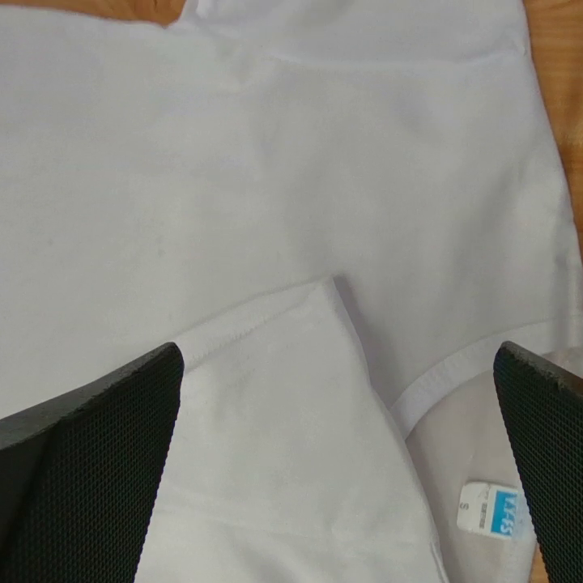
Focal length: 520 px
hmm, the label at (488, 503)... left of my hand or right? Right.
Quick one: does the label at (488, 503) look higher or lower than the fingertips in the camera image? Lower.
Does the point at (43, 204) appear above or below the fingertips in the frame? Above.
